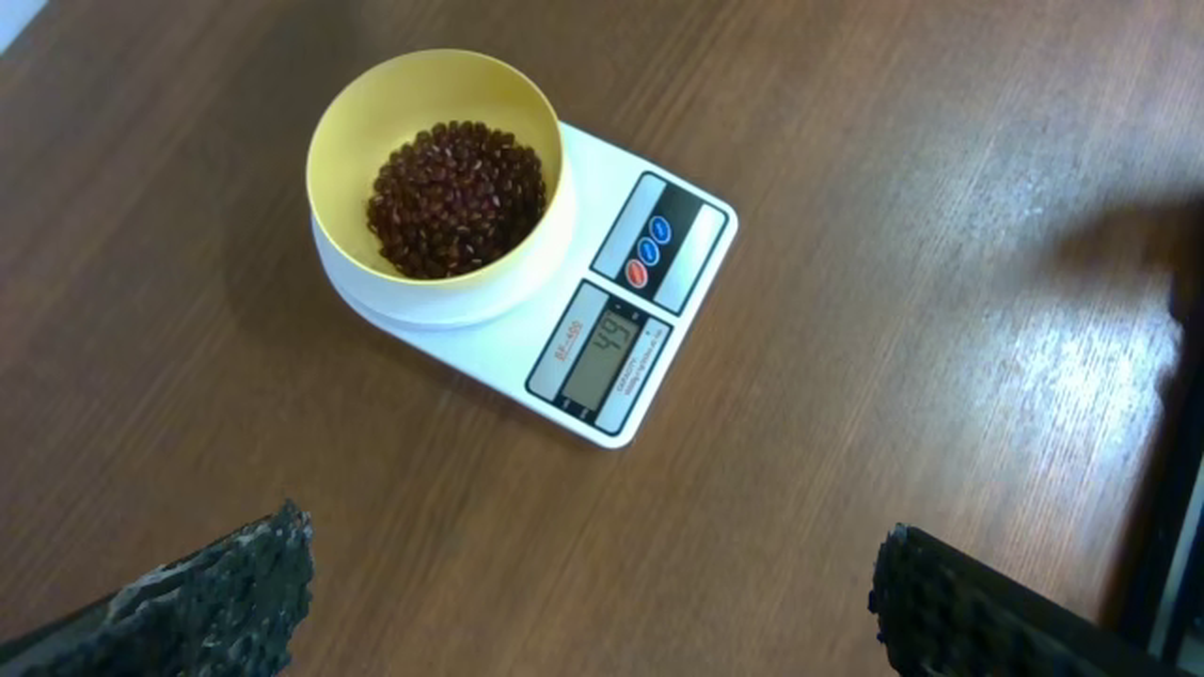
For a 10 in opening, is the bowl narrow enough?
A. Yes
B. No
A

